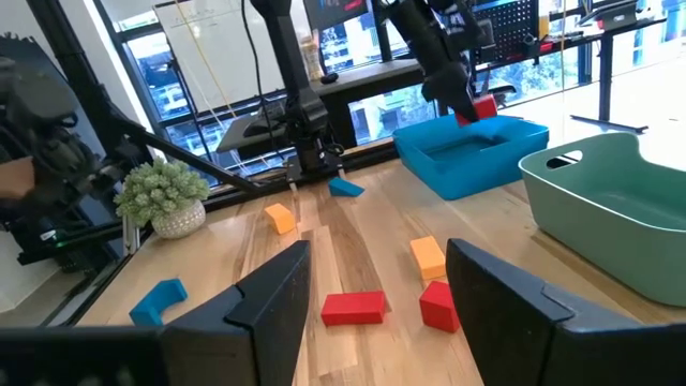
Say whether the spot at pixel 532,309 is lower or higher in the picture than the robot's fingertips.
The spot at pixel 532,309 is lower in the picture.

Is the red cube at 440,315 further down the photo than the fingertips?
Yes.

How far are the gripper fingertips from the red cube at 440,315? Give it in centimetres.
About 22.2 cm straight-line.

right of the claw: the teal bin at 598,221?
yes

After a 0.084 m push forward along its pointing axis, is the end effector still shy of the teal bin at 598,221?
yes

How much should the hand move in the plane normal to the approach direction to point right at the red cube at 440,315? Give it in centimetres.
It's 6.7 cm right and 15.0 cm down.

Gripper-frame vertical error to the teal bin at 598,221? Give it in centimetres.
Move 6.8 cm down.

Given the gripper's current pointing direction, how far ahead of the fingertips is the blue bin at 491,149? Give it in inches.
Approximately 15.5 in.

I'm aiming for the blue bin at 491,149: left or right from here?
I'm going with right.

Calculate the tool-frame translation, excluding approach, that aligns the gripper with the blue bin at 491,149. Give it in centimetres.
You'd move 19.2 cm right and 6.0 cm down.

